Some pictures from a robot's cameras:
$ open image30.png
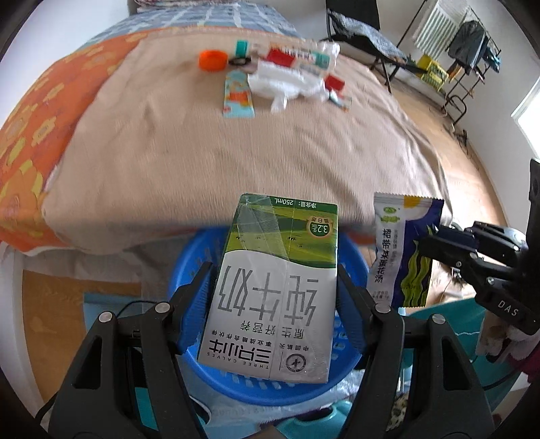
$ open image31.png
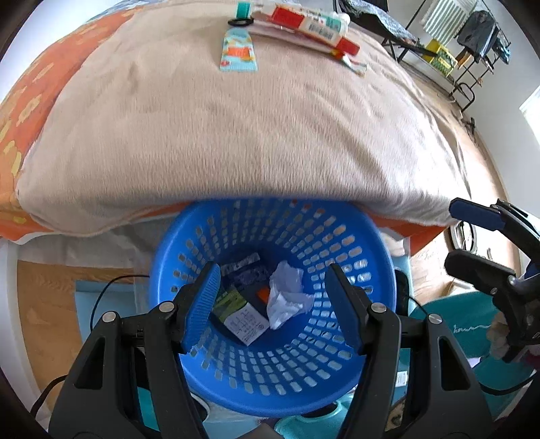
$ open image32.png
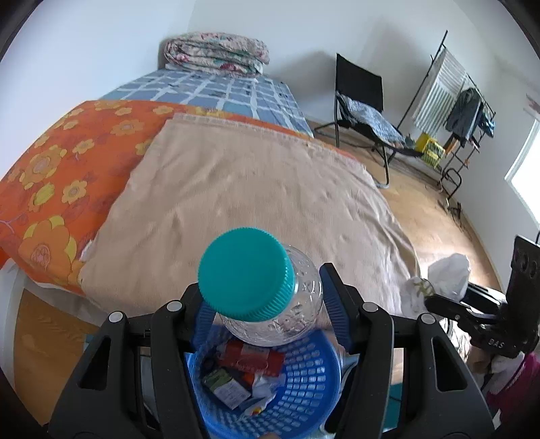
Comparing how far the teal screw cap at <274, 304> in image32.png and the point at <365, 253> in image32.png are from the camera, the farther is the point at <365, 253> in image32.png.
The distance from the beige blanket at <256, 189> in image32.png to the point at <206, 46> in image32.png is 1304mm.
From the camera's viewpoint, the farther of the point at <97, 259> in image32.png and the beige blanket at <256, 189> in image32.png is the beige blanket at <256, 189> in image32.png.
